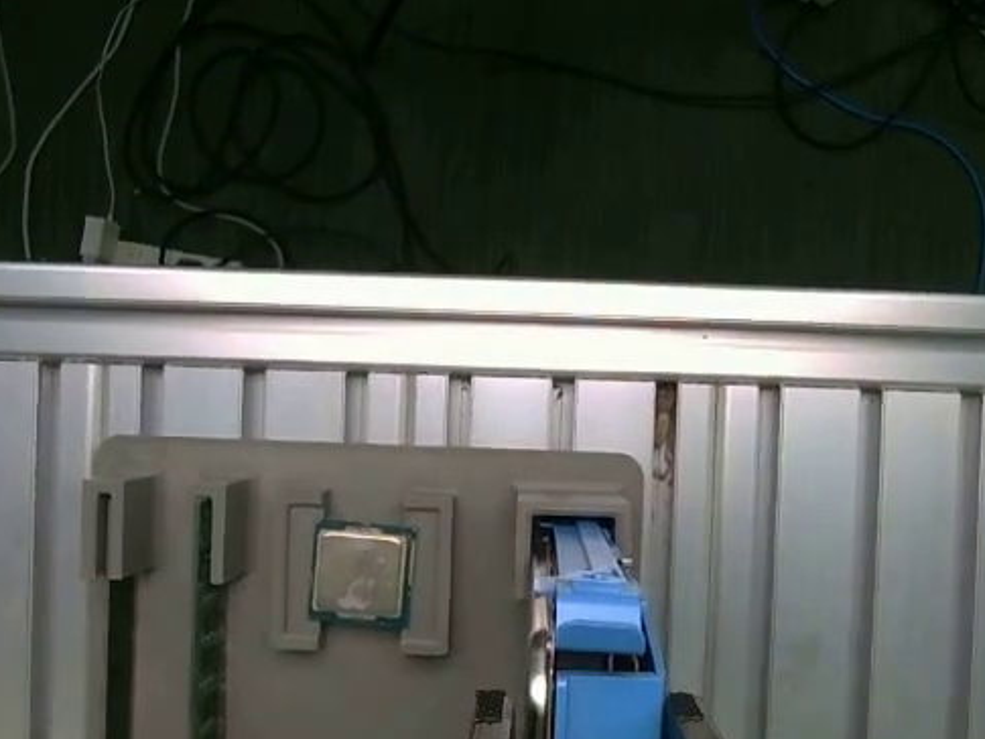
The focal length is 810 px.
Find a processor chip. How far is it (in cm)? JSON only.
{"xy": [360, 575], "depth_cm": 29.1}
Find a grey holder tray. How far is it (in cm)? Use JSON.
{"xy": [470, 476], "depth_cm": 30.4}
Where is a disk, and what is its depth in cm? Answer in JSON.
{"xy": [602, 697], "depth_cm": 14.8}
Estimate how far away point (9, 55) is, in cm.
116.5
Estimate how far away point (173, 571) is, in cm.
30.1
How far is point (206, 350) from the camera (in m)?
0.311
